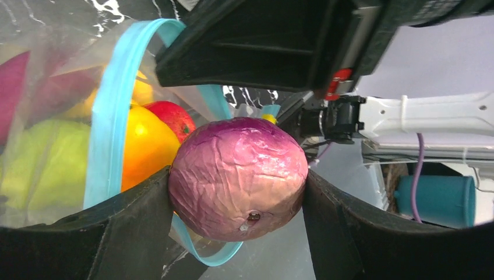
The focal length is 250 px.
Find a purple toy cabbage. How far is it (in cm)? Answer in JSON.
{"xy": [237, 177], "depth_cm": 10.7}
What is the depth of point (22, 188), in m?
0.246
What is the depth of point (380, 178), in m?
0.900
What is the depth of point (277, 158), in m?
0.114
